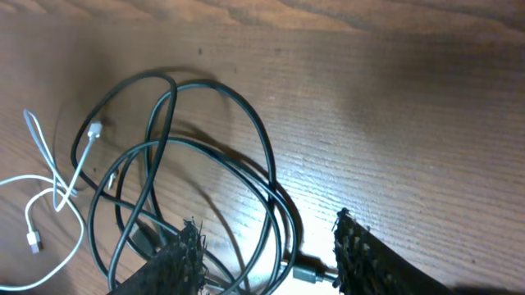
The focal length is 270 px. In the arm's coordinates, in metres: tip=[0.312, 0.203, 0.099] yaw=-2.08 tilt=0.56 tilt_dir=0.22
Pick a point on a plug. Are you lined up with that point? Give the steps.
Plug: at (34, 236)
Spot straight below the gripper: (317, 190)
Error right in the image ≈ -0.360 m
Error up in the image ≈ -0.088 m
Image right, in the arm's axes = (cos(yaw), sin(yaw)) = (cos(-2.08), sin(-2.08)) = (-0.487, -0.873)
Image up, in the arm's axes = (-sin(yaw), cos(yaw)) = (0.873, -0.487)
Move = error right × image right + error up × image up = -0.360 × (-0.487, -0.873) + (-0.088) × (0.873, -0.487) = (0.098, 0.357) m
Target = tip + move = (0.312, 0.203) + (0.098, 0.357) = (0.410, 0.560) m
Distance to move = √(0.098² + 0.357²) = 0.370 m
Lined up (within 0.02 m)? 0.370 ≥ 0.02, so no
